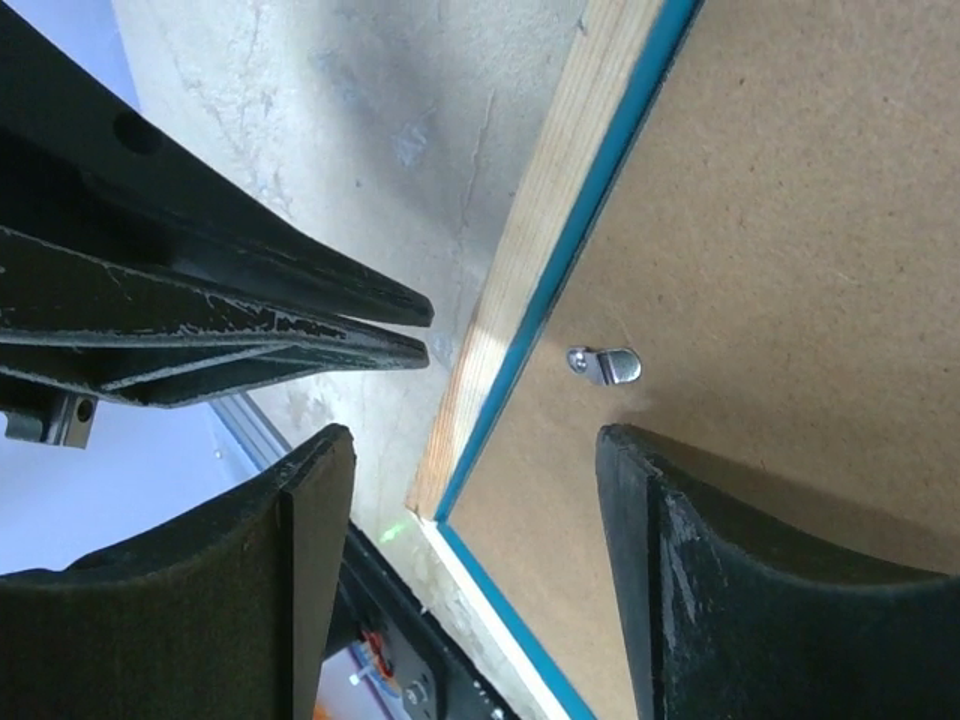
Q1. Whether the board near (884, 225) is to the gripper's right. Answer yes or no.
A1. yes

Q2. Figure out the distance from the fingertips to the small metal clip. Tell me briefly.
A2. That's about 3.4 cm.

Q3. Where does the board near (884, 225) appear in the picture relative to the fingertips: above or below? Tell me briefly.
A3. In the picture, the board near (884, 225) is above the fingertips.

